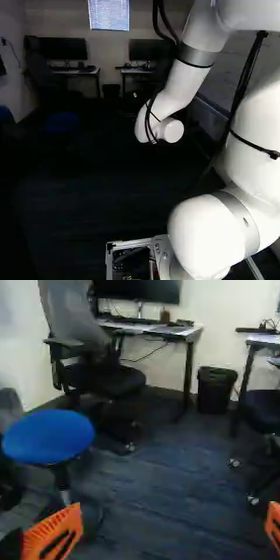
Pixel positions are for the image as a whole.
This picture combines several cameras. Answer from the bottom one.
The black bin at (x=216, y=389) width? Roughly 33 centimeters.
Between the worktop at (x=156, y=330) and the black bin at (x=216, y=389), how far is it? Roughly 77 centimeters.
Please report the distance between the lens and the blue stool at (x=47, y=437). Roughly 90 centimeters.
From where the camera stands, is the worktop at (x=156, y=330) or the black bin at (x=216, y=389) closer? The worktop.
